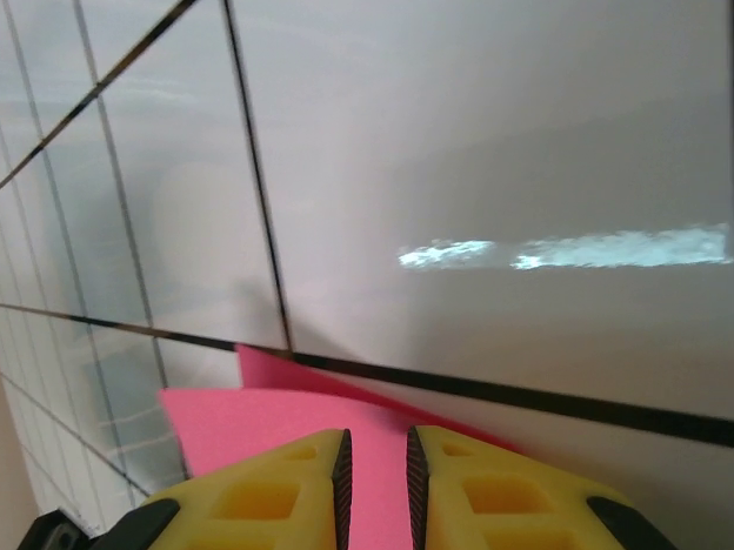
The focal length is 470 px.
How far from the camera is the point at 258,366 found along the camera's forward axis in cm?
14.0

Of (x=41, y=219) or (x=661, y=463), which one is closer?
(x=661, y=463)

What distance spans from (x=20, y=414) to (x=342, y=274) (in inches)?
26.37

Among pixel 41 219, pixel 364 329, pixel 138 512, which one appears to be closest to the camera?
pixel 138 512

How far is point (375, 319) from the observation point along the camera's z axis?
102mm

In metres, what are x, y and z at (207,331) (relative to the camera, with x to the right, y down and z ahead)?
(-0.055, 0.020, 0.160)

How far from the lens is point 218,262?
0.145 meters

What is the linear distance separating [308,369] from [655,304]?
0.084 metres

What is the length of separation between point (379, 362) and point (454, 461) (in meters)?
0.034

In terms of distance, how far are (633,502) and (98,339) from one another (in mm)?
268

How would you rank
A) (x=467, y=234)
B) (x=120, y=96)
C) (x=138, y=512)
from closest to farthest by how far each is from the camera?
(x=138, y=512)
(x=467, y=234)
(x=120, y=96)

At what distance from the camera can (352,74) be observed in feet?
0.302

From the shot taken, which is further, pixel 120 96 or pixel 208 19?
pixel 120 96

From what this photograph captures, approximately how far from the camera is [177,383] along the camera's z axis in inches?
7.48

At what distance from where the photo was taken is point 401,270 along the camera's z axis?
0.094 metres

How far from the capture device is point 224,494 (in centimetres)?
6.5

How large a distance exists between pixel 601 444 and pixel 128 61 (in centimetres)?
17.8

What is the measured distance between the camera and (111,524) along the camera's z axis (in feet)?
1.125

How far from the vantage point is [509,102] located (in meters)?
0.071

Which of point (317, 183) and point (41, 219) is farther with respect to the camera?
point (41, 219)

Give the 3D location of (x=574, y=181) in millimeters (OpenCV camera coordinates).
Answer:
(30, -14, 67)

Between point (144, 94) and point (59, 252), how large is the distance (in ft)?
0.566

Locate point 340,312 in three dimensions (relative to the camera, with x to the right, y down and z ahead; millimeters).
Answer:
(-6, 9, 109)
